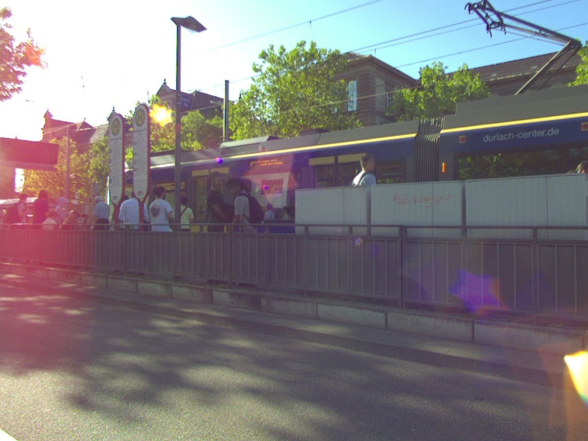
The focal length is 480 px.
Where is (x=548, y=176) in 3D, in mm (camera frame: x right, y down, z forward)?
(2474, -411, 4585)

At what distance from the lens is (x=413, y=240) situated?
5407 millimetres

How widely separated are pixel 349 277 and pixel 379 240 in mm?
622

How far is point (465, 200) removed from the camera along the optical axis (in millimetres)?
5130

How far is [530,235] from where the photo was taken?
4.71m

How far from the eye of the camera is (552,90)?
26.5ft

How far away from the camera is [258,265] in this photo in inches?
271

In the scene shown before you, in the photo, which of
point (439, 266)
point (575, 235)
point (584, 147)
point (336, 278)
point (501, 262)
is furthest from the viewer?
point (584, 147)

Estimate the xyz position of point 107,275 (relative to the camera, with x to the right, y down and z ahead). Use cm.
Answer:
(-358, 102, 944)

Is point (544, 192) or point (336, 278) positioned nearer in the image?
point (544, 192)

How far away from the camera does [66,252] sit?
10.5m

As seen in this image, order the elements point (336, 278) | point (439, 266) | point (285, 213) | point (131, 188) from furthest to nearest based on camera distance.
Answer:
point (285, 213)
point (131, 188)
point (336, 278)
point (439, 266)

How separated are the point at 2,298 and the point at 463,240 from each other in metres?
8.54

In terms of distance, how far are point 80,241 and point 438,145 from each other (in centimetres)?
749

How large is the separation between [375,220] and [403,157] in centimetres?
416

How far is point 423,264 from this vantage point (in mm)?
5270

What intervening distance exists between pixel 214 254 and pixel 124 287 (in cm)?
233

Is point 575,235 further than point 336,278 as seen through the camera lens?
No

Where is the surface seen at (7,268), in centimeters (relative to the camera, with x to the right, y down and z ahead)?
(-702, 114, 1212)

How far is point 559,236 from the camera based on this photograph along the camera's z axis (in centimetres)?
455

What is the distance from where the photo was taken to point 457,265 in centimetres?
509

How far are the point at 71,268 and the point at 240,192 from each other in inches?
224

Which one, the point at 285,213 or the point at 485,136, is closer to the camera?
the point at 485,136
